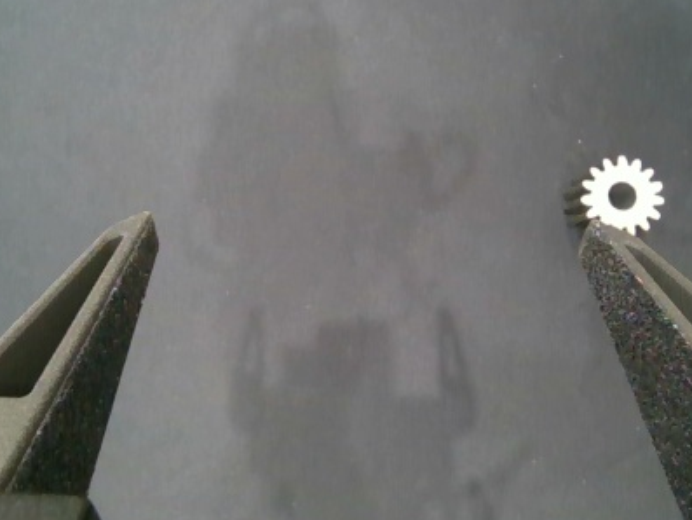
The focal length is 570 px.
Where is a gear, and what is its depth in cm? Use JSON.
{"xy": [623, 178], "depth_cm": 29.3}
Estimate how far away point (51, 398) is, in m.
0.076
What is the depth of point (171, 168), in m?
0.327
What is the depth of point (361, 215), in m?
0.322
